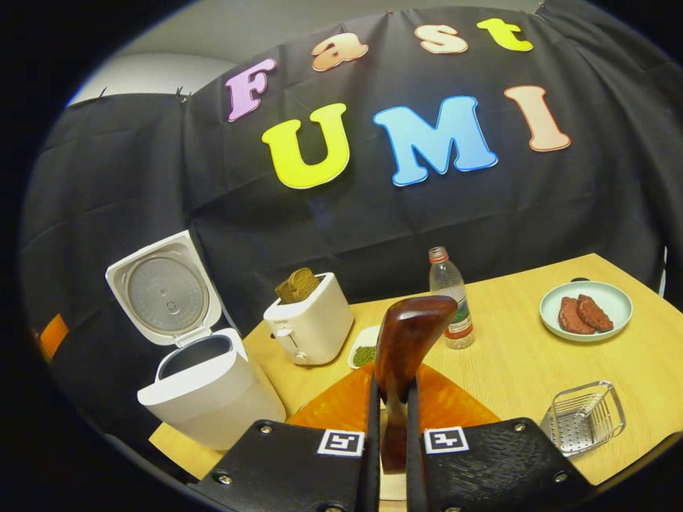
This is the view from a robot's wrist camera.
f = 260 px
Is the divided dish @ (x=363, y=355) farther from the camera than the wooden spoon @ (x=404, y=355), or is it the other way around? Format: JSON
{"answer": "divided dish"}
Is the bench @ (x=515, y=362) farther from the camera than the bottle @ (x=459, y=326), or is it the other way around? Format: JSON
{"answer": "bottle"}
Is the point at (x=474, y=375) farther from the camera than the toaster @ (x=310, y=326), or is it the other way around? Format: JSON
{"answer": "toaster @ (x=310, y=326)"}
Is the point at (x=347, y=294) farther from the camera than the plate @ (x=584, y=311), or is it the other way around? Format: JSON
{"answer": "point at (x=347, y=294)"}
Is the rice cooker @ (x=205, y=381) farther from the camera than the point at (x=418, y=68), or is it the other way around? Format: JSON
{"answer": "point at (x=418, y=68)"}
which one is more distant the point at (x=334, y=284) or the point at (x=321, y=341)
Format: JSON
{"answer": "point at (x=334, y=284)"}
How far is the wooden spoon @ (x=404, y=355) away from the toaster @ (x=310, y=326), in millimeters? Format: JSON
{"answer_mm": 446}
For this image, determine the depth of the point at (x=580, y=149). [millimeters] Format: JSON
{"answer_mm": 452}
